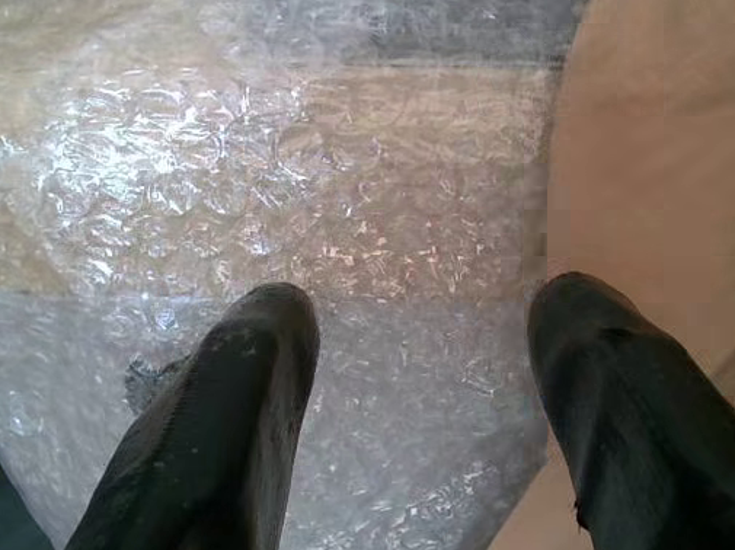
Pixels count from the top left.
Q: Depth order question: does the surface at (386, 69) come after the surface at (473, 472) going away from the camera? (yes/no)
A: no
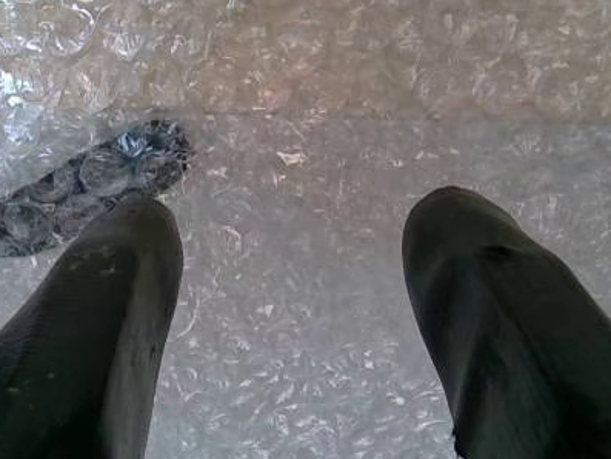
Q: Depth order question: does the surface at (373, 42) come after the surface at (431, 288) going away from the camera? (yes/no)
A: yes
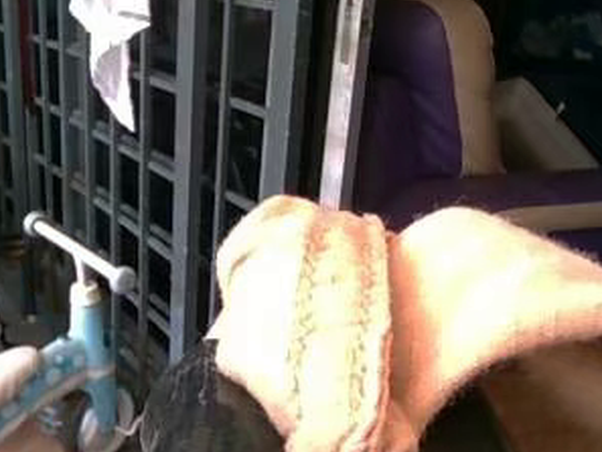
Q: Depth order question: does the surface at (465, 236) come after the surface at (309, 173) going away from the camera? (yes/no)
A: no
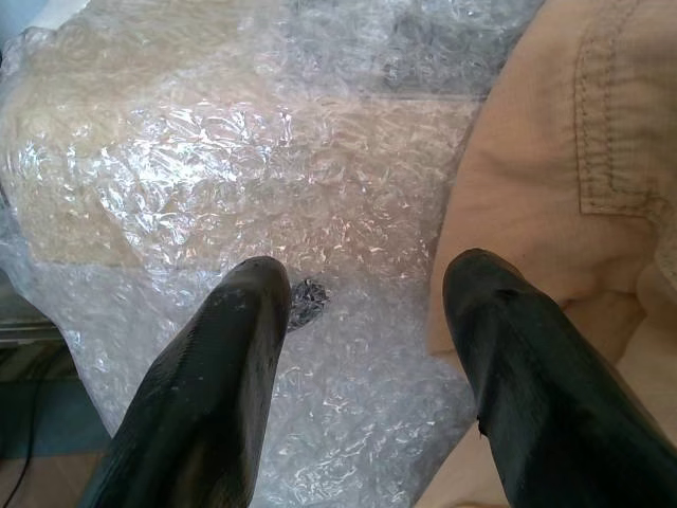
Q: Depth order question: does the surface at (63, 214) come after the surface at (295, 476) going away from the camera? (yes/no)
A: no
